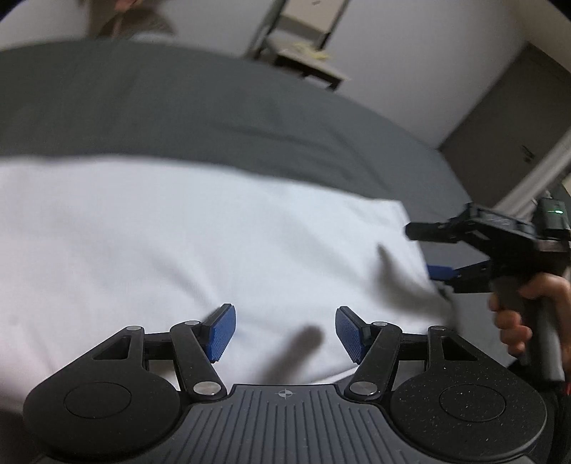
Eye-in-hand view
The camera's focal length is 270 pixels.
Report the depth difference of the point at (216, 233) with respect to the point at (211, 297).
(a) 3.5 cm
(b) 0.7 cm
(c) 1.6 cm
a
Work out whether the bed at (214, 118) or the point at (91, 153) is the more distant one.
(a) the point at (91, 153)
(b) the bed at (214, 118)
b
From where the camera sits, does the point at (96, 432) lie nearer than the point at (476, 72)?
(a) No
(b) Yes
b
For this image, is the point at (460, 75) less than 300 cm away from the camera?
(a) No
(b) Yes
b
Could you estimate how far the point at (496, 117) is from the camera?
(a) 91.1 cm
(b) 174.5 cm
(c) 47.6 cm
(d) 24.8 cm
b
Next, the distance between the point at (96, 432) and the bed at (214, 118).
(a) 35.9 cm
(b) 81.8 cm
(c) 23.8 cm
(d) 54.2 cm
a
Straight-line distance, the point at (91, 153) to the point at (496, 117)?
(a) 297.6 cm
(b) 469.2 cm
a
